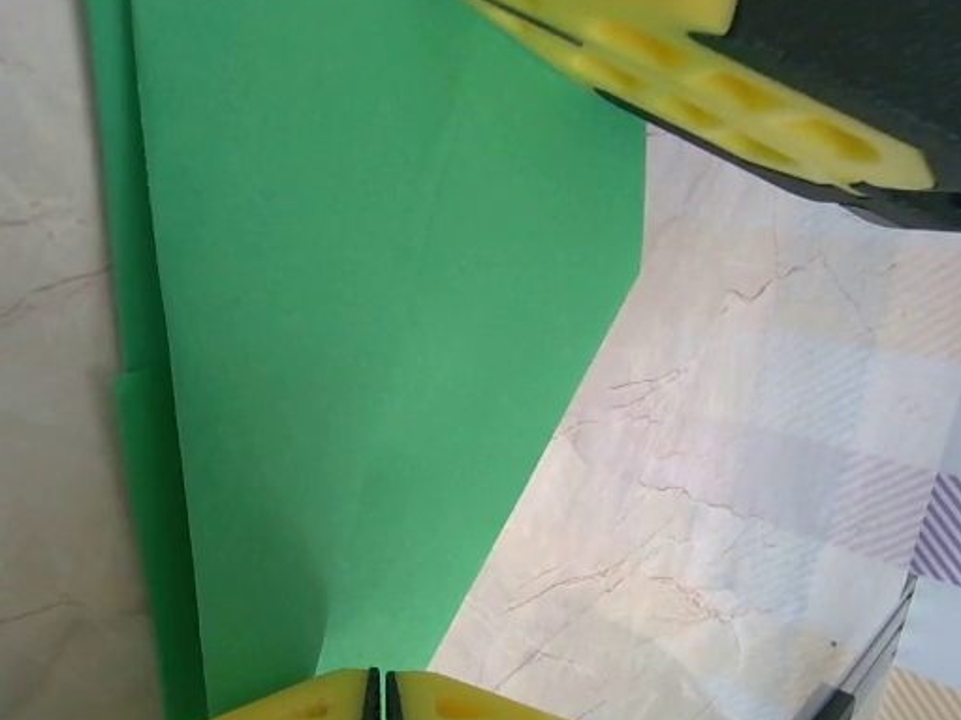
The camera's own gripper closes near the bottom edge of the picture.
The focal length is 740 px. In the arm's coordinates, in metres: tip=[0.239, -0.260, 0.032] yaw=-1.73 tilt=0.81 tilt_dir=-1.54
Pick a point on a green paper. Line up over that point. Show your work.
Green paper: pixel (397, 209)
Going straight down, the gripper lands at: (325, 672)
Gap right in the picture: about 0.012 m
Gap up in the picture: about 0.060 m
Picture right, in the arm's axes = (cos(yaw), sin(yaw)) = (cos(-1.73), sin(-1.73)) = (-0.159, -0.987)
Picture up, in the arm's axes = (-sin(yaw), cos(yaw)) = (0.987, -0.159)
Move = gap right * picture right + gap up * picture up = 0.012 * (-0.159, -0.987) + 0.060 * (0.987, -0.159) = (0.057, -0.021) m
New position = tip + move = (0.239, -0.260) + (0.057, -0.021) = (0.296, -0.281) m
Distance to move = sqrt(0.057^2 + (-0.021)^2) = 0.061 m
Already lined up (within 0.02 m)? 0.061 >= 0.02, so no
